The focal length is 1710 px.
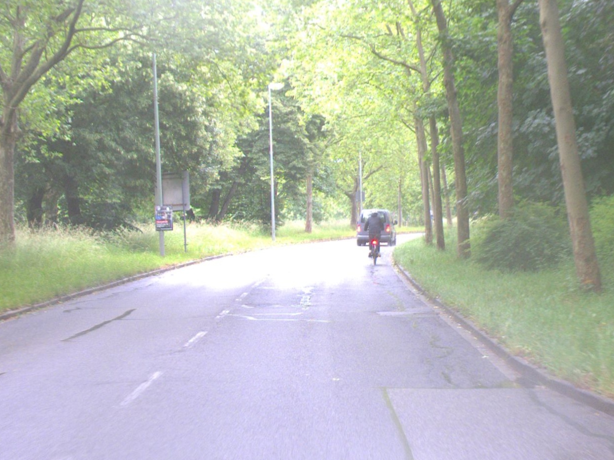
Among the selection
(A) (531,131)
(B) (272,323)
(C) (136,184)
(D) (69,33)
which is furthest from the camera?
(C) (136,184)

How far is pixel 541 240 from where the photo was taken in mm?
32209

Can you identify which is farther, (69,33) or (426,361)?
(69,33)

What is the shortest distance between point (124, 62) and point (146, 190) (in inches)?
423

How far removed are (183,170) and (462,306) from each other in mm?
43943

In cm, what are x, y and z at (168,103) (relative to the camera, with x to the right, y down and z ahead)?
(-530, -481, 6572)

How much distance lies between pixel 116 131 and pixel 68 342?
41102 mm

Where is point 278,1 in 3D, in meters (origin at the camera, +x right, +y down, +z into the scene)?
(-0.79, -6.18, 46.72)

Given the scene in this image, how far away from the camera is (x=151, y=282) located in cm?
4535

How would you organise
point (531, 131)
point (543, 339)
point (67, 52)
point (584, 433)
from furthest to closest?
point (67, 52) > point (531, 131) > point (543, 339) > point (584, 433)

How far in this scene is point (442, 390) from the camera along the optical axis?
616 inches

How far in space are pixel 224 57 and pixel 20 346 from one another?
26.0 m

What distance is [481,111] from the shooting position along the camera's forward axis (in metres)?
45.9

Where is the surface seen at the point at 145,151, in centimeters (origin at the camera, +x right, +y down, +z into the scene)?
(-604, -291, 6437)

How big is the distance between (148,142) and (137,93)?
1914 mm

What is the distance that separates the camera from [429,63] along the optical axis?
57761mm

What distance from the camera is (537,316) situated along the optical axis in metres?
21.1

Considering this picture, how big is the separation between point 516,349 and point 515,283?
9.69 m

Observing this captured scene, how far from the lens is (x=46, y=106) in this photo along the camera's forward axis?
173 ft

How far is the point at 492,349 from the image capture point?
65.4ft

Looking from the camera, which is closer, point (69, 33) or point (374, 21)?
point (69, 33)

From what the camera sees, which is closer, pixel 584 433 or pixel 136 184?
pixel 584 433

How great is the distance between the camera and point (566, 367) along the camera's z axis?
15022 millimetres
